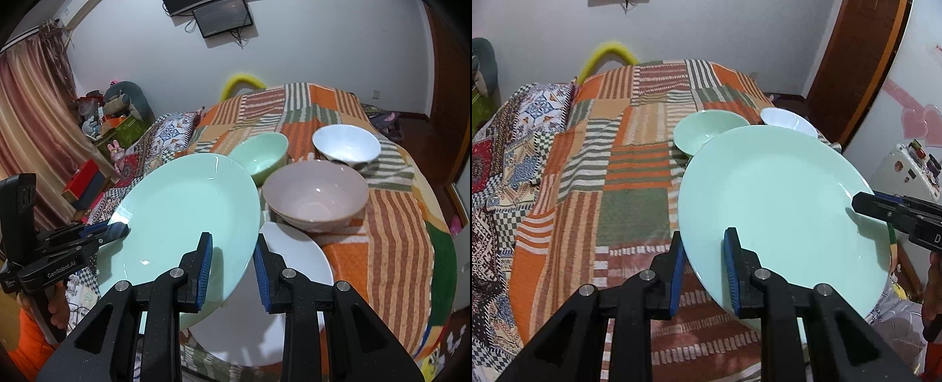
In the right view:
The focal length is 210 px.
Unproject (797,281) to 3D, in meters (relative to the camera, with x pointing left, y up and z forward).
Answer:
(-0.060, -0.062, 0.119)

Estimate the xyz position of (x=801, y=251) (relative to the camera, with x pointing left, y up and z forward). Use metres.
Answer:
(-0.067, -0.044, 0.130)

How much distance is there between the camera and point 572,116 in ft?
1.636

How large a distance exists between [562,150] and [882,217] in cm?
60.6

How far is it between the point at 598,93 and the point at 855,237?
2.457 ft

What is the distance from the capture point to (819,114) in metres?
1.976

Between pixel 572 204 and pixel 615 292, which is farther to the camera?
pixel 572 204

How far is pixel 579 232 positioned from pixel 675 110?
37.1 centimetres

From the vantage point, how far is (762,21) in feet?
4.094

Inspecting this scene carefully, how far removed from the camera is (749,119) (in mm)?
460

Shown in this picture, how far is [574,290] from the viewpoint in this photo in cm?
19.3

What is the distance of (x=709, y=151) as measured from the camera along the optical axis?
0.152 m

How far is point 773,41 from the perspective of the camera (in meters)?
1.445

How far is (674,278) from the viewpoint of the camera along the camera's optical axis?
8.0 cm

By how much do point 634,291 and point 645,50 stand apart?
60.99 inches

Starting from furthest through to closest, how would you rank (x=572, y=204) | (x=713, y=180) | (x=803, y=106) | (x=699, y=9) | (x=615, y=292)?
1. (x=803, y=106)
2. (x=699, y=9)
3. (x=572, y=204)
4. (x=713, y=180)
5. (x=615, y=292)

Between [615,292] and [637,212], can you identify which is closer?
[615,292]

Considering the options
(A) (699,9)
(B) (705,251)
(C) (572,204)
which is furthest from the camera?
(A) (699,9)

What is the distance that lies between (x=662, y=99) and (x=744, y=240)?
52.8 cm

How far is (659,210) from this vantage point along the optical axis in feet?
0.969

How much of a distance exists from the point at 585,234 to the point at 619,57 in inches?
53.85

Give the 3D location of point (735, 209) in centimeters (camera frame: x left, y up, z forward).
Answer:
(-1.9, -1.2, 13.6)

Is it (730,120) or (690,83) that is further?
(690,83)
